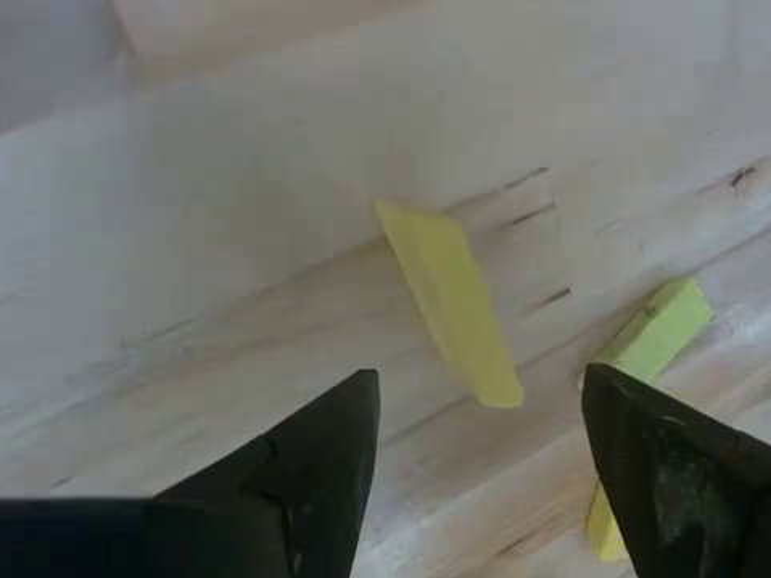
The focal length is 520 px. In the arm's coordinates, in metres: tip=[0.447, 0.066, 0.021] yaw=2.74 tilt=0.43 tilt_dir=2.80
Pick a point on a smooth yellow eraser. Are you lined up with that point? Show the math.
Smooth yellow eraser: at (427, 239)
Going straight down, the gripper lands at: (437, 341)
Error right in the image ≈ -0.004 m
Error up in the image ≈ 0.027 m
Image right, in the arm's axes = (cos(yaw), sin(yaw)) = (cos(2.74), sin(2.74)) = (-0.920, 0.391)
Image up, in the arm's axes = (-sin(yaw), cos(yaw)) = (-0.391, -0.920)
Move = error right × image right + error up × image up = -0.004 × (-0.920, 0.391) + 0.027 × (-0.391, -0.920) = (-0.007, -0.026) m
Target = tip + move = (0.447, 0.066) + (-0.007, -0.026) = (0.440, 0.040) m
Distance to move = √((-0.007)² + (-0.026)²) = 0.027 m
Lined up (within 0.02 m)? 0.027 ≥ 0.02, so no
